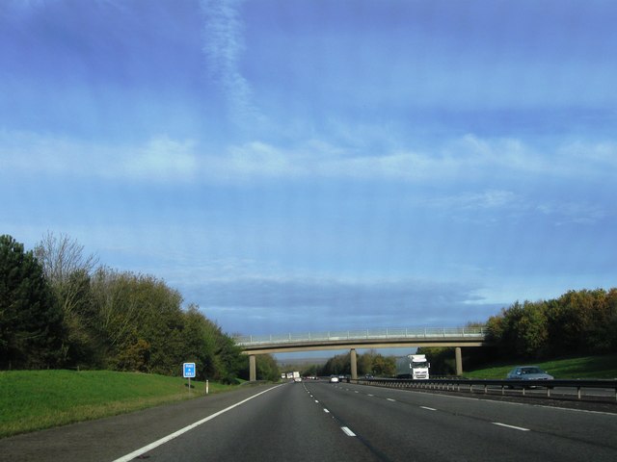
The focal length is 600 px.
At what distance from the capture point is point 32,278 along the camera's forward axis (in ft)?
173

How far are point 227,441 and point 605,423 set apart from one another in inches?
391

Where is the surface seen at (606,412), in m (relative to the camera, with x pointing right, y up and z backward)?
(9.89, -6.02, -19.95)

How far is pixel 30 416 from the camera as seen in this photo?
2345 centimetres

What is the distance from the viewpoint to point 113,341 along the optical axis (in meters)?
73.7

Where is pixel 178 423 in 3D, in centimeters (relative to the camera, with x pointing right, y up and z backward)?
(-428, -639, -1989)

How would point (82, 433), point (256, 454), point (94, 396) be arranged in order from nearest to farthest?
point (256, 454), point (82, 433), point (94, 396)

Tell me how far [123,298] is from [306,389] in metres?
26.7

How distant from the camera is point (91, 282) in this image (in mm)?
72500

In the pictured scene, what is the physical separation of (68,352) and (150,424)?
44190mm

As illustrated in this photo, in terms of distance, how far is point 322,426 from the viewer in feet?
58.0

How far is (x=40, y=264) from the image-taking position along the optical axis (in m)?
58.1

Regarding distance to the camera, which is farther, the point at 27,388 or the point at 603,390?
the point at 603,390

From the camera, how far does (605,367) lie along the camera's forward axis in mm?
69812

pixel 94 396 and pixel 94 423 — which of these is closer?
pixel 94 423

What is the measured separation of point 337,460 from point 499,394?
29.8 metres

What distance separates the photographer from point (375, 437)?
46.9 ft

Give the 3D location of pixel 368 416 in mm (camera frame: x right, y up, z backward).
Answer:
(2163, -6662, -21609)

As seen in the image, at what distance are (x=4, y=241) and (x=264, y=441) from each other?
46737 mm

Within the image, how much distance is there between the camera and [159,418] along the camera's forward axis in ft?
75.8

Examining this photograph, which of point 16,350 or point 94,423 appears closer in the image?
point 94,423

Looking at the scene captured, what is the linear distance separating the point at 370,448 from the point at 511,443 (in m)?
2.95

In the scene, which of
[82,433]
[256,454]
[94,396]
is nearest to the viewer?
[256,454]
